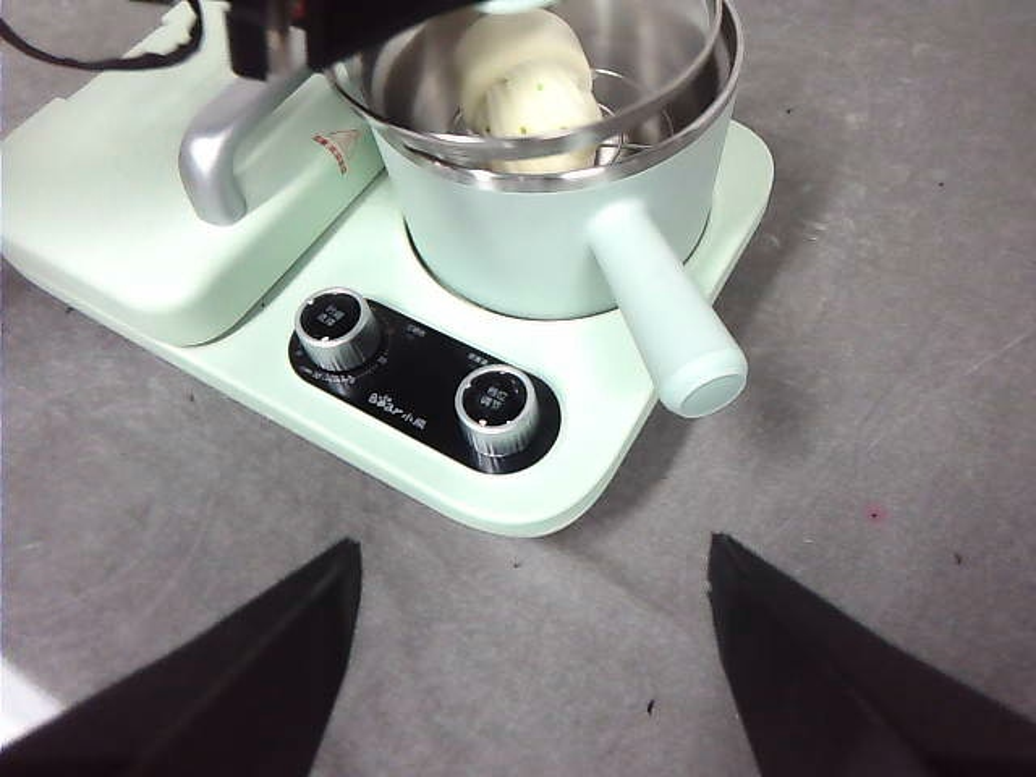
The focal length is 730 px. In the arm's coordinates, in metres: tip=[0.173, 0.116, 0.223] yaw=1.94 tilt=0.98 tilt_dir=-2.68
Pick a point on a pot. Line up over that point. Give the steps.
Pot: at (534, 227)
Going straight down, the gripper lands at: (598, 755)
Error right in the image ≈ -0.011 m
Error up in the image ≈ 0.166 m
Image right, in the arm's axes = (cos(yaw), sin(yaw)) = (cos(1.94), sin(1.94)) = (-0.361, 0.933)
Image up, in the arm's axes = (-sin(yaw), cos(yaw)) = (-0.933, -0.361)
Move = error right * image right + error up * image up = -0.011 * (-0.361, 0.933) + 0.166 * (-0.933, -0.361) = (-0.151, -0.070) m
Target = tip + move = (0.173, 0.116) + (-0.151, -0.070) = (0.022, 0.046) m
Length of the move = sqrt((-0.151)^2 + (-0.070)^2) = 0.166 m
Lined up already (within 0.02 m)? 0.166 >= 0.02, so no
